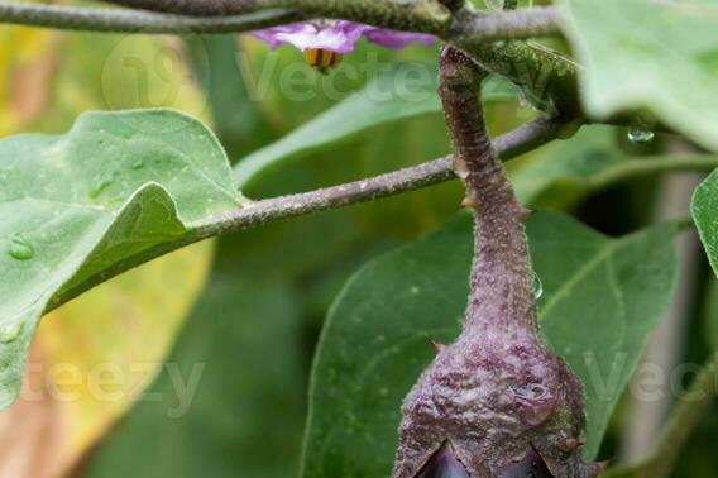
Question: camera to the hairy plant stem at (322,200) distance pls
Answer in a sentence.
Answer: It's 538mm away.

Question: What's the depth of the plant stalk at (489,208) in this frame? Tell me briefly.
Answer: Depth: 538mm.

Question: If I drew a straight line from the small leaf at (432,307) to the plant stalk at (489,208), how long would it be? Tell me briefly.
Answer: Just about 131mm.

Question: Can you tell if the spot at (36,404) is more than 2000mm away from the camera?
Answer: nope

